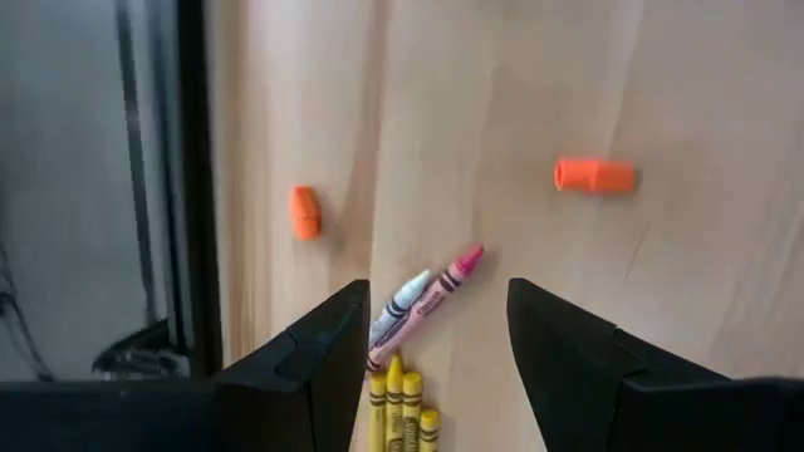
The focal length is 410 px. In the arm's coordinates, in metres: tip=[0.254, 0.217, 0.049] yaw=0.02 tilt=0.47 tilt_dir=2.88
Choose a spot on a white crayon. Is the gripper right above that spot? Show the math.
White crayon: at (406, 295)
Going straight down, the gripper lands at: (496, 247)
Offset right in the picture ≈ -0.038 m
Offset up in the picture ≈ -0.025 m
Picture right, in the arm's axes = (cos(yaw), sin(yaw)) = (cos(0.02), sin(0.02)) = (1.000, 0.020)
Picture up, in the arm's axes = (-sin(yaw), cos(yaw)) = (-0.020, 1.000)
Move = offset right × picture right + offset up × picture up = -0.038 × (1.000, 0.020) + (-0.025) × (-0.020, 1.000) = (-0.037, -0.026) m
New position = tip + move = (0.254, 0.217) + (-0.037, -0.026) = (0.217, 0.191) m
Distance to move = √((-0.037)² + (-0.026)²) = 0.045 m
Lined up (within 0.02 m)? 0.045 ≥ 0.02, so no
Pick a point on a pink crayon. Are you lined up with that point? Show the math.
Pink crayon: at (445, 284)
Going straight down, the gripper lands at: (496, 247)
Offset right in the picture ≈ -0.019 m
Offset up in the picture ≈ -0.018 m
Picture right, in the arm's axes = (cos(yaw), sin(yaw)) = (cos(0.02), sin(0.02)) = (1.000, 0.020)
Picture up, in the arm's axes = (-sin(yaw), cos(yaw)) = (-0.020, 1.000)
Move = offset right × picture right + offset up × picture up = -0.019 × (1.000, 0.020) + (-0.018) × (-0.020, 1.000) = (-0.019, -0.018) m
New position = tip + move = (0.254, 0.217) + (-0.019, -0.018) = (0.235, 0.199) m
Distance to move = √((-0.019)² + (-0.018)²) = 0.026 m
Lined up (within 0.02 m)? 0.026 ≥ 0.02, so no
